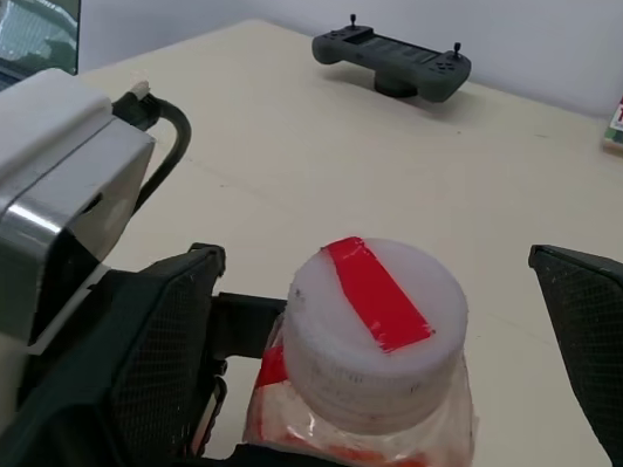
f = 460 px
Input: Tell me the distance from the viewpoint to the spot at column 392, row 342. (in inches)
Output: It's about 3.5 in away.
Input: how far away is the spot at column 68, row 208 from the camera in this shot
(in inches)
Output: 3.7 in, roughly.
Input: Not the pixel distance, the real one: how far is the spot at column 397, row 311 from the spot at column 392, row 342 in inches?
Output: The distance is about 0.3 in.
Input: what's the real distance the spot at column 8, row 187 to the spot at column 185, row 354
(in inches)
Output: Just about 1.9 in.
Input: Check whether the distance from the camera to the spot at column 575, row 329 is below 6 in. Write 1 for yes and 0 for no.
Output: 1
